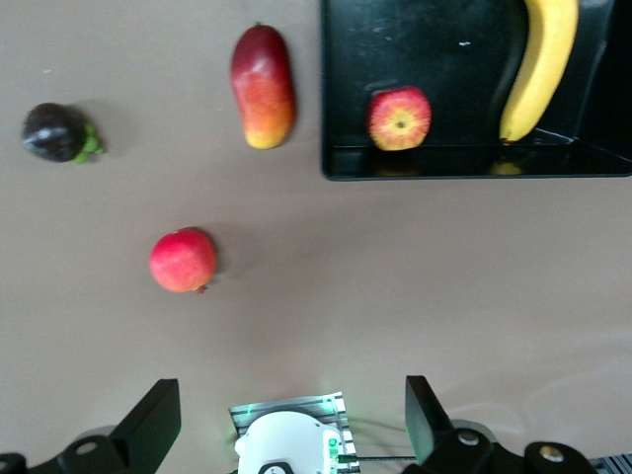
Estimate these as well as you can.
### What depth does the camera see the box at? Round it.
40 cm.

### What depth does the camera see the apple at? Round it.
38 cm.

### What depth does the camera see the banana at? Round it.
38 cm.

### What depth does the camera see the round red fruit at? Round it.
46 cm.

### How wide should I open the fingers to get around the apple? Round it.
6 cm.

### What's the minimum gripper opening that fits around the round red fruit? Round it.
8 cm.

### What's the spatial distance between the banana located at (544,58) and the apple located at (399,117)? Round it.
16 cm.

